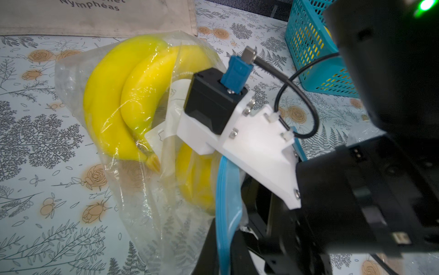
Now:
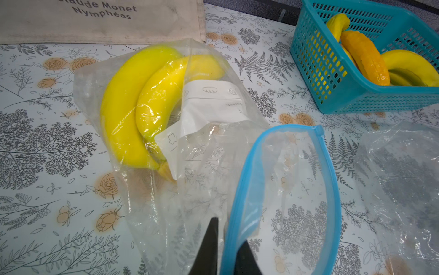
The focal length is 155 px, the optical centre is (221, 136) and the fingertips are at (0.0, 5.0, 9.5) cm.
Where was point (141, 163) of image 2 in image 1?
[130, 155]
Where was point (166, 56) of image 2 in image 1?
[153, 47]
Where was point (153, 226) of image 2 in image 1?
[141, 218]
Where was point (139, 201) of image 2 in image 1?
[127, 192]
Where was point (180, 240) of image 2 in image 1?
[169, 231]
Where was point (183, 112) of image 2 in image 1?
[172, 105]
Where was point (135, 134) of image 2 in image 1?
[123, 126]
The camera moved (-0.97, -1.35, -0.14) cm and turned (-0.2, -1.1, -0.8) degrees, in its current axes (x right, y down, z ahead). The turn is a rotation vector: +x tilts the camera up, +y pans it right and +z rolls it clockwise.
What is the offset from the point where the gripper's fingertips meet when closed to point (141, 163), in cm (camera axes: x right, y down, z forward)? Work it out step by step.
Same point in image 1: (130, 155)
Lens distortion: small, but non-square pixels can throw off triangulation
Depth ≈ 15.1 cm
Right of the camera ≈ -7.8 cm
Down from the camera ≈ 2.4 cm
From the fingertips = (right, down, depth) - fingertips = (-7.8, 2.4, 15.1) - (0.0, 5.0, 9.5) = (-7.8, -2.6, 5.6) cm
Between the fingers? no
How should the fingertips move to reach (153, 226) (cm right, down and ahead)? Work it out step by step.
Same point in image 1: (141, 218)
Lens distortion: small
With the camera's turn undone = (141, 218) rotated by (0.2, 1.1, 0.8) degrees = (144, 215)
Parallax in y = 215 - 226 = -11 px
Pixels from centre = 215 - 136 = 79 px
Depth = (focal length × move down - pixels from centre × move ahead) / parallax = (155 × (-1.35) - 79 × (-0.14)) / (-11) = (-209.25 - (-11.06)) / (-11) = -198.19 / (-11) = 18.0 cm
Right of the camera ≈ -8.0 cm
Down from the camera ≈ 9.9 cm
From the fingertips = (right, down, depth) - fingertips = (-8.0, 9.9, 18.0) - (0.0, 5.0, 9.5) = (-8.0, 4.9, 8.5) cm
Between the fingers? no
